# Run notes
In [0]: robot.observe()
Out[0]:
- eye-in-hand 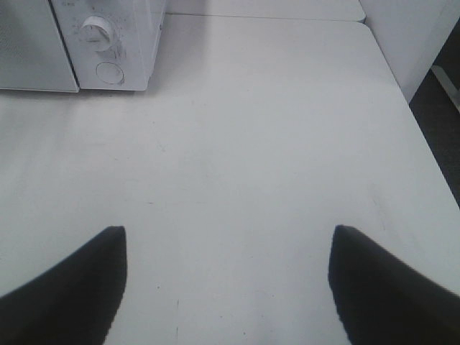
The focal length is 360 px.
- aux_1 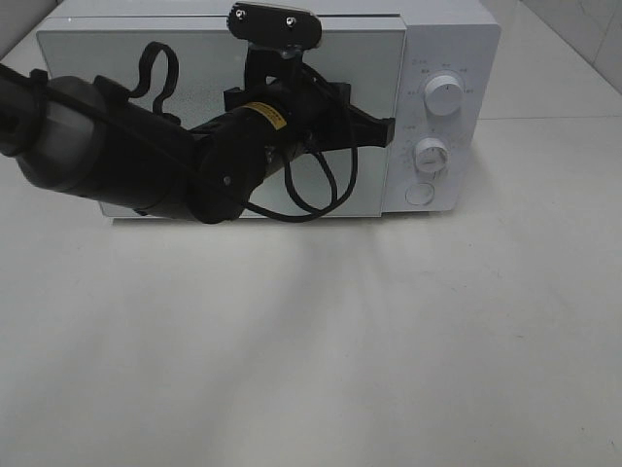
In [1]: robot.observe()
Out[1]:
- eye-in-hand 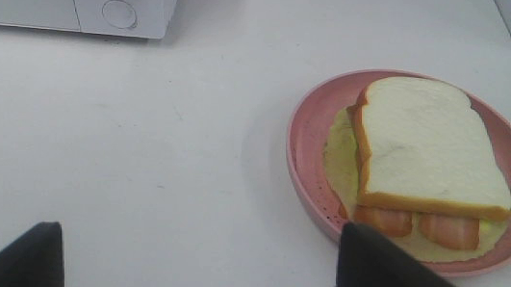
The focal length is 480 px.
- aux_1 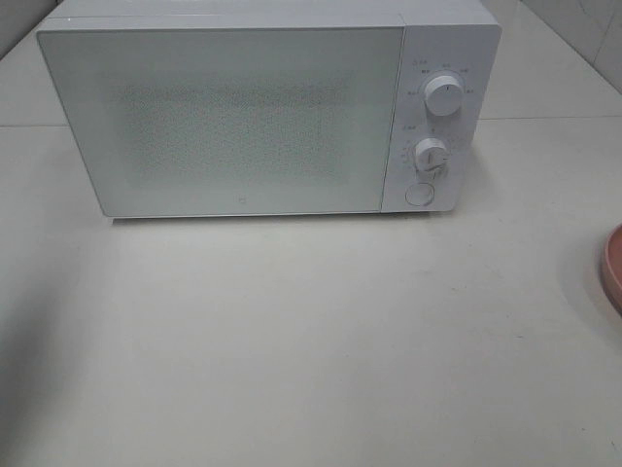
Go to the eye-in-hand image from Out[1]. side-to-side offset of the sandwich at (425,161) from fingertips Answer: Right: 7.1 inches.
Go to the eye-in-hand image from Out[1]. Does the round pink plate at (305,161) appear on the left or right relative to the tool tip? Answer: Right.
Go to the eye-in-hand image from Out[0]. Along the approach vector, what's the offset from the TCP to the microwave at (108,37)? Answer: Approx. 13.9 inches.
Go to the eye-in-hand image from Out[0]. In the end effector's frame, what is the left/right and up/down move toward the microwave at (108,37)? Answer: Left: 5.3 inches, up: 2.1 inches.
